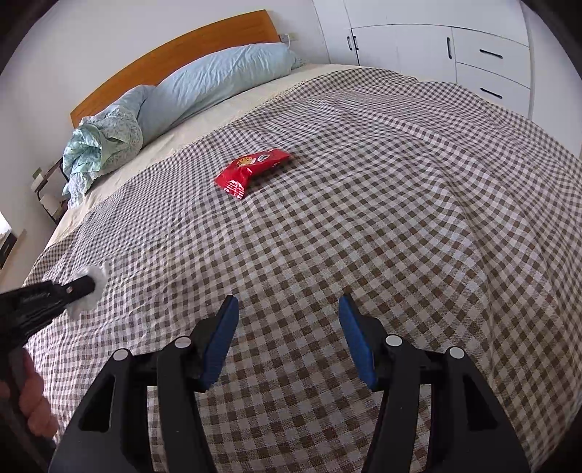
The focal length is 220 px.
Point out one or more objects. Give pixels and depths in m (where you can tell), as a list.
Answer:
- long blue pillow (214, 80): 0.782 m
- wrapper (251, 173): 0.256 m
- white tissue (95, 275)
- orange headboard (174, 55)

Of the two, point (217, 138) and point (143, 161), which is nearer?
point (217, 138)

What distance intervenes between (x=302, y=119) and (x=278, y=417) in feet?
1.448

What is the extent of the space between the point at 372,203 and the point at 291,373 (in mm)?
156

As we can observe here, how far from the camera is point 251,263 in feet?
0.614

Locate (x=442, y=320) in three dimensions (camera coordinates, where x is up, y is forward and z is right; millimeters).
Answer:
(-48, 108, 94)

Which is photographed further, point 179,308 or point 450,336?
point 179,308

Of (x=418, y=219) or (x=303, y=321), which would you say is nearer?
(x=303, y=321)

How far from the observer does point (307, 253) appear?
0.177 metres

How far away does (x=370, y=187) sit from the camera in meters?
0.209

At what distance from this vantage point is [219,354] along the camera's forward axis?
0.081 meters

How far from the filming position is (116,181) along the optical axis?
0.586 meters

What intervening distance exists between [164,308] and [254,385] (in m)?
0.119

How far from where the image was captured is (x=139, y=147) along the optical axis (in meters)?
0.755

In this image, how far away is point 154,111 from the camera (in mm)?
772

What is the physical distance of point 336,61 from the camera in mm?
1420

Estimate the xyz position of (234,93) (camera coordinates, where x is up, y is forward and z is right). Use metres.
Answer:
(0.694, 0.863, -0.259)

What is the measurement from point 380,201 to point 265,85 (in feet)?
3.076
